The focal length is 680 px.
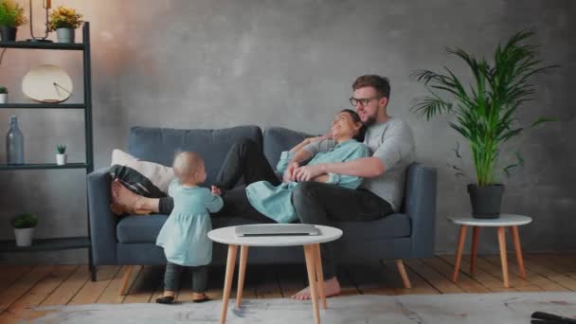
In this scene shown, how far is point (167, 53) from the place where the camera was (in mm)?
4227

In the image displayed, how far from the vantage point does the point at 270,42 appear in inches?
169

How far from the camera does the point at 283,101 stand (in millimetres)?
4312

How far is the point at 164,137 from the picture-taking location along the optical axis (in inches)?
154

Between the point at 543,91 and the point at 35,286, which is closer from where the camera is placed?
the point at 35,286

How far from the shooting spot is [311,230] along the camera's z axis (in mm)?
2684

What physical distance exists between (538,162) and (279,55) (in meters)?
1.83

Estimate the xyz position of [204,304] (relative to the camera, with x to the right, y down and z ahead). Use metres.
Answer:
(-0.39, 0.66, 3.15)

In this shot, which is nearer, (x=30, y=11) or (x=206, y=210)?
(x=206, y=210)

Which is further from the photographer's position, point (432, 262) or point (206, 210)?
point (432, 262)

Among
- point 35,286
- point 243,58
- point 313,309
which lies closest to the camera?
point 313,309

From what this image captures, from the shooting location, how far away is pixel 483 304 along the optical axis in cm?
311

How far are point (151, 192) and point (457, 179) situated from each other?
2.06 m

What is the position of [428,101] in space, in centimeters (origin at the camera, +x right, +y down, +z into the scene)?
(89, -38, 434)

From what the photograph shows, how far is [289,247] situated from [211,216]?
16.2 inches

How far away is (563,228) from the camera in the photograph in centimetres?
452

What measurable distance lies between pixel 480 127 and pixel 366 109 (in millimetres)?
657

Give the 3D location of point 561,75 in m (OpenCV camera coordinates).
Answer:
(1.79, -0.57, 4.46)

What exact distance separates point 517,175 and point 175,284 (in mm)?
2446

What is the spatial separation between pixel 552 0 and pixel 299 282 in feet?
8.20

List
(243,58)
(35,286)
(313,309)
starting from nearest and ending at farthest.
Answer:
(313,309), (35,286), (243,58)

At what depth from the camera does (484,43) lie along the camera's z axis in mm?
4406

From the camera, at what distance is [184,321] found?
2.87 m
